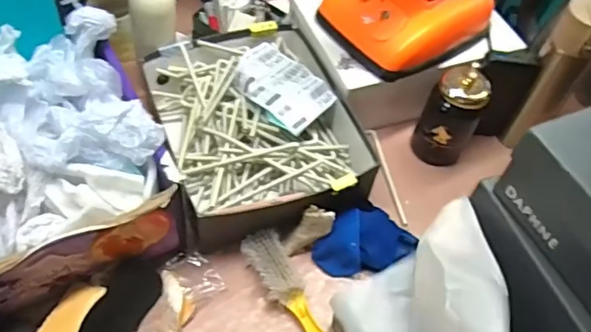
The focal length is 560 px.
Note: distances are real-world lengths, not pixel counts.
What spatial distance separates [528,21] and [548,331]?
553 mm

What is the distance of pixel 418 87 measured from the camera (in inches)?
34.90

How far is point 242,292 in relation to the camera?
2.388 feet

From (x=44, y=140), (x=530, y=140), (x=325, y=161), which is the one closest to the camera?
(x=530, y=140)

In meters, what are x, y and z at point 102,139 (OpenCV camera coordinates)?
(-0.227, -0.032, 0.643)

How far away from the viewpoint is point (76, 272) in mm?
651

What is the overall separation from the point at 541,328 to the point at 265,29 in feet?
1.859

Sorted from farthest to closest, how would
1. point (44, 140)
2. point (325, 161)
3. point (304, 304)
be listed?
point (325, 161), point (304, 304), point (44, 140)

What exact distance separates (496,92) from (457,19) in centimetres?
11.7

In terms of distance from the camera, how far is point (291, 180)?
0.803 meters

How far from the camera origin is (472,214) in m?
0.620

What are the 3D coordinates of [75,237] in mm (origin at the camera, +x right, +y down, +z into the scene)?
(-246, 80, 601)

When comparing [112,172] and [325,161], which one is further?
[325,161]

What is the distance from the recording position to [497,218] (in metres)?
0.610

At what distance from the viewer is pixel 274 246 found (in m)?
0.718

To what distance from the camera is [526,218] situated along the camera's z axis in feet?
1.887

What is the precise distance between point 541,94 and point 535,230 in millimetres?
324

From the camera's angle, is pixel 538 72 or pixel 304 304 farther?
pixel 538 72

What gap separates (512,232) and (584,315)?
0.333 feet

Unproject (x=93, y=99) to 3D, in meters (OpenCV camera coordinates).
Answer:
(-0.244, -0.080, 0.661)

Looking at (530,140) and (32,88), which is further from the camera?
(32,88)

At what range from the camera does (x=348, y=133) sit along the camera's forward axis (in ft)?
2.773

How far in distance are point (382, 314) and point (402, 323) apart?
0.079 feet
